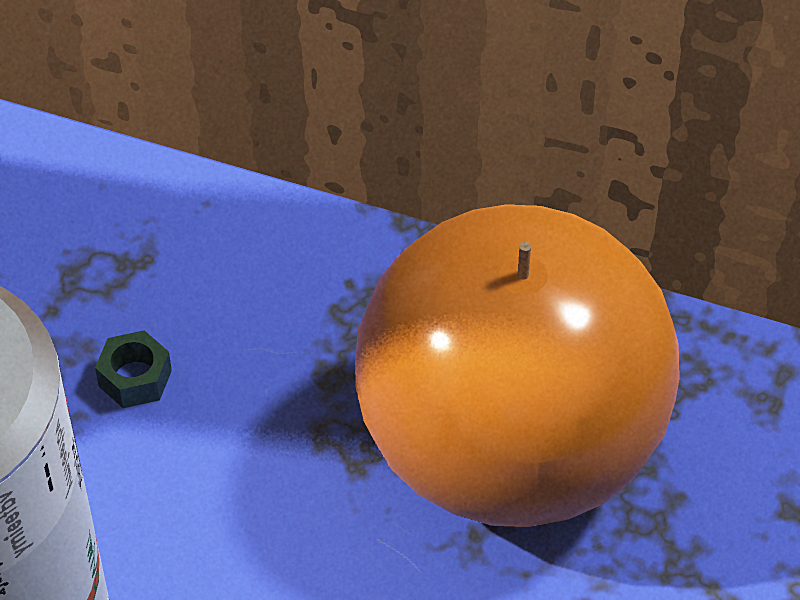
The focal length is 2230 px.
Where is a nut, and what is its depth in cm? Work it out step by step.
Pixel: (129, 353)
Opposite edges: (97, 376), (169, 361)
Size in the image = sqrt((169 - 97)^2 + (376 - 361)^2) = 74 px
Actual size: about 1.8 cm
Depth = focal length * actual size / size in the image = 2230 * 1.8 / 74 = 54.2 cm
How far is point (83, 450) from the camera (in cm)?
54.2
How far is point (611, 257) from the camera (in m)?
0.498
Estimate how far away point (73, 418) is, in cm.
54.8
